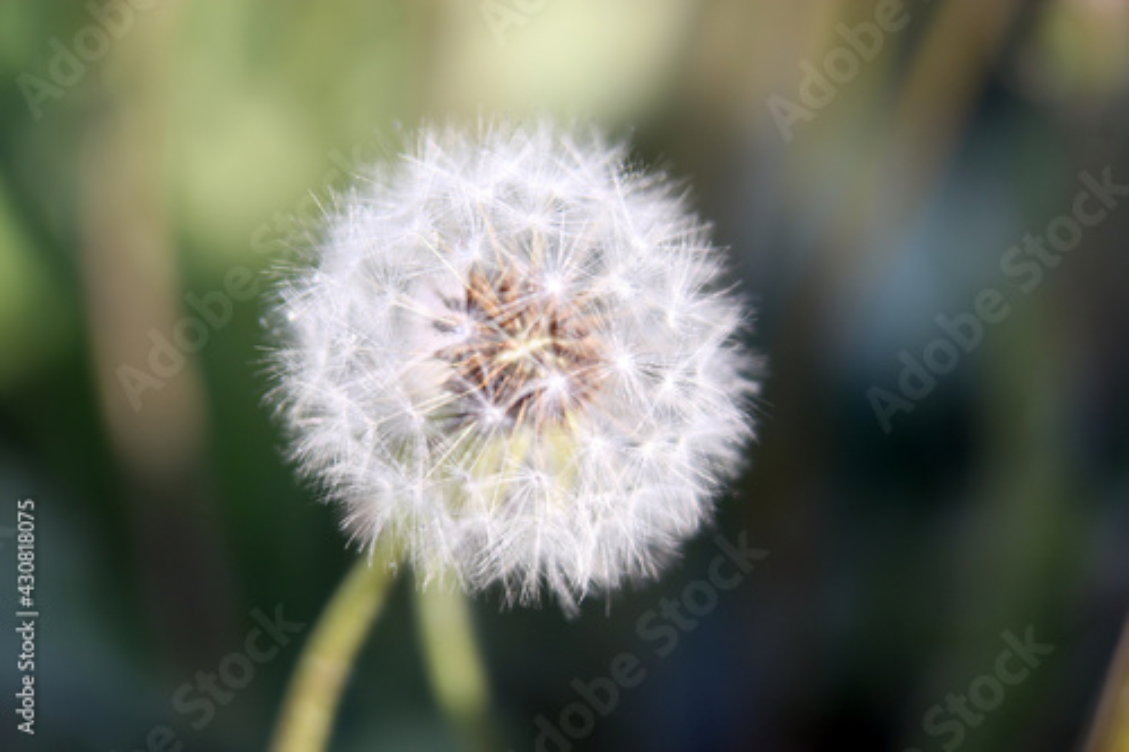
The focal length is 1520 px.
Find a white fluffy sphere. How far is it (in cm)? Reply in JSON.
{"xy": [515, 362], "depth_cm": 13.8}
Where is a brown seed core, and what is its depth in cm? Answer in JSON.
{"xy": [522, 351], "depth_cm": 13.9}
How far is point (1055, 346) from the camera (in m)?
0.197
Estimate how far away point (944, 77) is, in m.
0.198
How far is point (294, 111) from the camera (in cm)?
19.1
